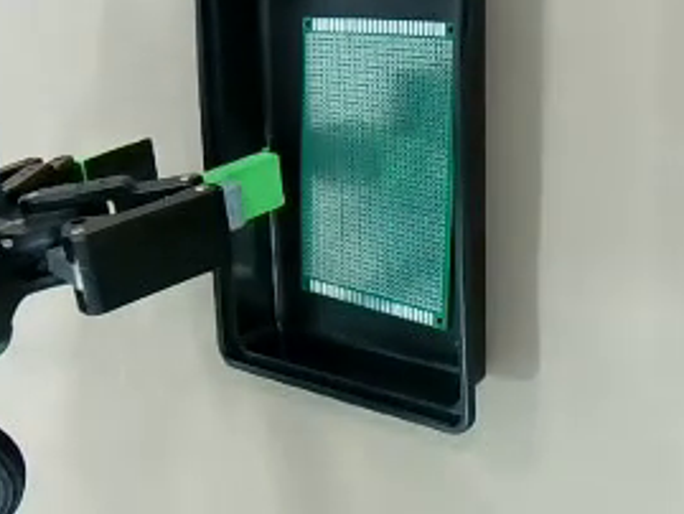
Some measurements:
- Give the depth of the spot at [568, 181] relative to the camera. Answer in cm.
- Roughly 31.2 cm.
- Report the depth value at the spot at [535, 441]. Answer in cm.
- Roughly 34.2 cm from the viewpoint.
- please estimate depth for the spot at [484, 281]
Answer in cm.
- Its depth is about 33.7 cm.
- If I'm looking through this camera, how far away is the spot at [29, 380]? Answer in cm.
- It's roughly 61.2 cm from the lens.
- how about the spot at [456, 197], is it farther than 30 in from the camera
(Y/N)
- N.
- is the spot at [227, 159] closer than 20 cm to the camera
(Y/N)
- N.
